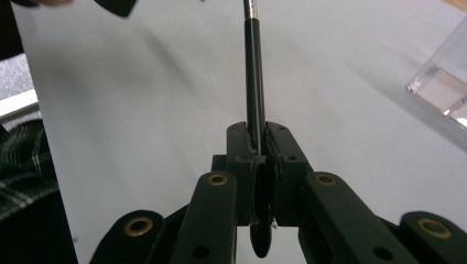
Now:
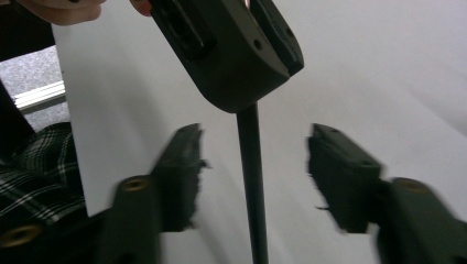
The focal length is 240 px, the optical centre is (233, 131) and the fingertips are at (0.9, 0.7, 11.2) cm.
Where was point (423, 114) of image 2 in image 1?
[358, 84]
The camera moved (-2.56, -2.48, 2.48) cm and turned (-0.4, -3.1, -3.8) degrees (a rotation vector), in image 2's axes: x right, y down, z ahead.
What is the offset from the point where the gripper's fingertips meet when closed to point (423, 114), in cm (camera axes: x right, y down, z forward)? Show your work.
Match in image 1: (358, 84)
Lens distortion: small
With the camera's turn undone = (358, 84) rotated by (0.4, 3.1, 3.8) degrees = (378, 90)
Parallax in x = 378 - 423 = -45 px
Pixels from centre = 378 - 233 = 145 px
Depth = (focal length × move right - pixels from centre × move ahead) / parallax = (240 × (-2.56) - 145 × 2.48) / (-45) = (-614.4 - 359.6) / (-45) = -974 / (-45) = 21.6 cm
Right of the camera ≈ 17.3 cm
Down from the camera ≈ -1.5 cm
From the fingertips = (right, down, depth) - fingertips = (17.3, -1.5, 21.6) - (0.9, 0.7, 11.2) = (16.4, -2.2, 10.4) cm
Between the fingers? no
